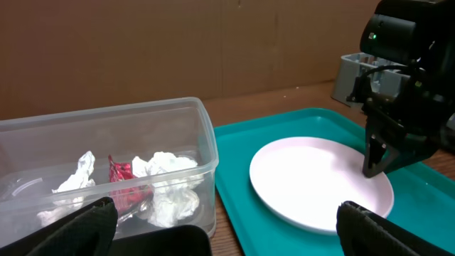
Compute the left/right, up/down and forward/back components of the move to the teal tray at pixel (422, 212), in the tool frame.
244 millimetres to the right, 148 millimetres down, 140 millimetres forward.
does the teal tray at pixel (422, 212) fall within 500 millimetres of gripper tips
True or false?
True.
